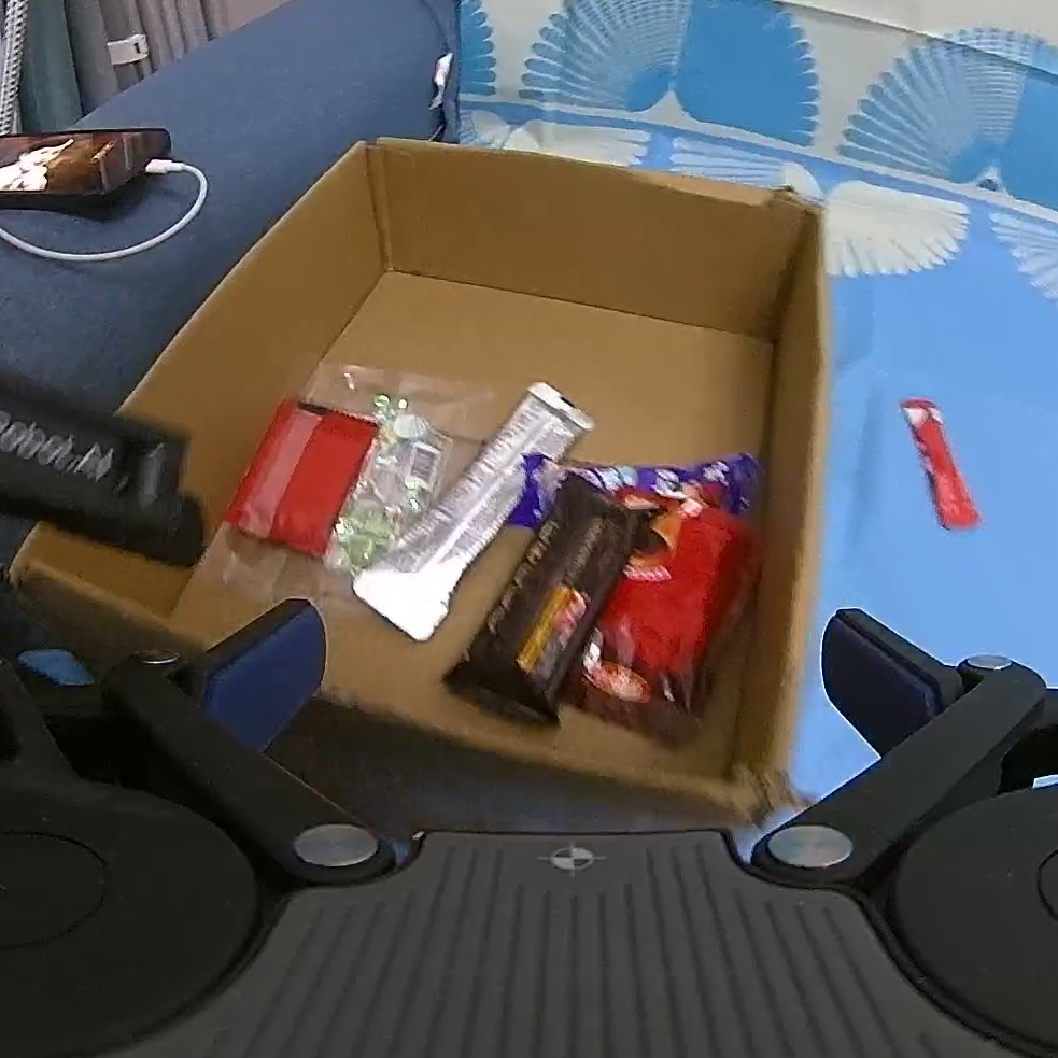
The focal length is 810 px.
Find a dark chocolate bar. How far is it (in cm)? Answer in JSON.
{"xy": [556, 586], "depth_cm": 34.3}
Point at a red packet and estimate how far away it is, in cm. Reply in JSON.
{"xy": [298, 478], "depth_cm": 38.1}
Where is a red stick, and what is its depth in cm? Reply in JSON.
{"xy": [939, 462], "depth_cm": 46.5}
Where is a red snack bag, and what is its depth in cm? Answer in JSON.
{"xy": [675, 607], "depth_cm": 34.8}
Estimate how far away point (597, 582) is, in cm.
34.3
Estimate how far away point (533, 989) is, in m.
0.04
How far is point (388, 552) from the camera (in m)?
0.38
